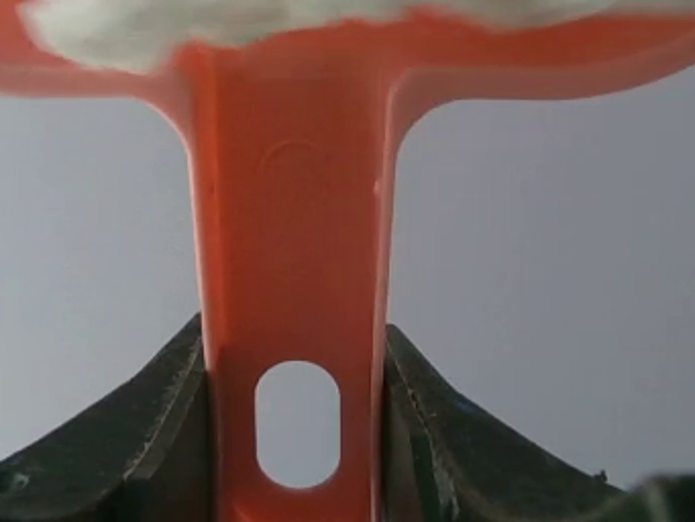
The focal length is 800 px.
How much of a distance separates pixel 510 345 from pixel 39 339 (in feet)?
0.690

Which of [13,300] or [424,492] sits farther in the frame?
[13,300]

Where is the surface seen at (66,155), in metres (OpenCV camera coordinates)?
(-0.119, -0.044, 0.331)

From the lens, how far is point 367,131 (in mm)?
101

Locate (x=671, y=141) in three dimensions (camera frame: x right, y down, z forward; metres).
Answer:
(0.128, -0.047, 0.321)

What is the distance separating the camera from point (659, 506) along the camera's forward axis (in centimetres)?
3.4

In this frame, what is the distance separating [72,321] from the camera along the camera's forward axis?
0.355 meters

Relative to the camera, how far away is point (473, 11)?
9.2cm

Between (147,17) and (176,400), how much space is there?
46 millimetres

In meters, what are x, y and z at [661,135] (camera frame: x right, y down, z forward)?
(0.124, -0.050, 0.321)

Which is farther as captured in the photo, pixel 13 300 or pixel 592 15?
pixel 13 300

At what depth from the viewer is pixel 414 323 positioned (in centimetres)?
34.7

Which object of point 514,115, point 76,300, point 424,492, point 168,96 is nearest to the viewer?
point 424,492

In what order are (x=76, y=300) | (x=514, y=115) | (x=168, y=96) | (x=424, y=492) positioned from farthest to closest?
1. (x=76, y=300)
2. (x=514, y=115)
3. (x=168, y=96)
4. (x=424, y=492)

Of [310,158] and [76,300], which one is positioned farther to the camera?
[76,300]

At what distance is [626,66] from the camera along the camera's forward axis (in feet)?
0.317

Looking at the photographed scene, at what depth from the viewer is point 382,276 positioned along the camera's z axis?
4.32 inches

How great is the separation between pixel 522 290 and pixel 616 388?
61 mm

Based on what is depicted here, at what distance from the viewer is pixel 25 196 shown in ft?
1.107

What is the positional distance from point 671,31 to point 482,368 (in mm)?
266

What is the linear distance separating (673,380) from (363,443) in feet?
0.883

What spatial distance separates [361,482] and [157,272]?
24.0 cm

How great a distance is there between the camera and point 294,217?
0.347 ft
